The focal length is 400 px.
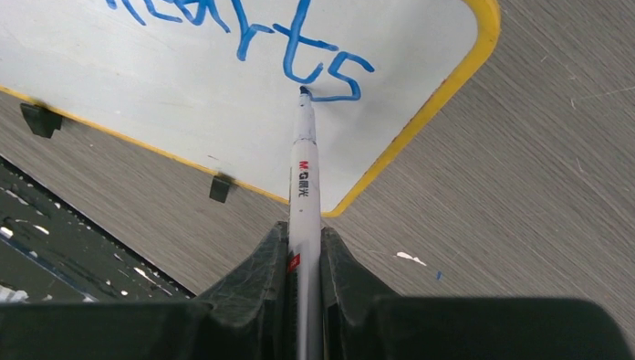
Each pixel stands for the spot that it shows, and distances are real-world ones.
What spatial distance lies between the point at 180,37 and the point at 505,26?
0.718 feet

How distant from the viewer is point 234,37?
17.0 cm

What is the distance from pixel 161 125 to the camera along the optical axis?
25.0 cm

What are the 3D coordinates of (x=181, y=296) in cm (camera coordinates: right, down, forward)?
(-12.3, 10.5, 35.2)

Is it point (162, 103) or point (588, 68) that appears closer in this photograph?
point (162, 103)

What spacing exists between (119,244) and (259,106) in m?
0.218

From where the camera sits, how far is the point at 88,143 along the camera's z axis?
313mm

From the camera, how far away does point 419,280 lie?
1.103ft

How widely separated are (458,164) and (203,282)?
237 millimetres

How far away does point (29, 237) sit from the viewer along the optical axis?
1.115 ft

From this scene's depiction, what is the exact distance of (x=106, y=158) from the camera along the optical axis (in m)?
0.316

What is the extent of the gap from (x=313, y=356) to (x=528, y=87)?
27.0 centimetres

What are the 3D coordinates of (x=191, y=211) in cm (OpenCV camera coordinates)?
(-10.5, 2.6, 32.7)

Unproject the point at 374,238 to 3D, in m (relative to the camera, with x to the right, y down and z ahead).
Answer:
(0.047, 0.049, 0.327)

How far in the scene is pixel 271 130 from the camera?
0.220m

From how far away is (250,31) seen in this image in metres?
0.164

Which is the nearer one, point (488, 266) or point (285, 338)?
point (285, 338)

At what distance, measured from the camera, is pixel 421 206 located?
31.7 cm

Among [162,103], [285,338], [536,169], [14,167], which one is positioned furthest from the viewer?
[14,167]

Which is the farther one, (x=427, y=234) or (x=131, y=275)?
(x=131, y=275)

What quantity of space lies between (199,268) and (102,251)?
0.086 metres

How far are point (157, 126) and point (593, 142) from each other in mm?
313

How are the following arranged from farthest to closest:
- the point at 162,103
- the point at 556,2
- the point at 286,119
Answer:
the point at 556,2
the point at 162,103
the point at 286,119
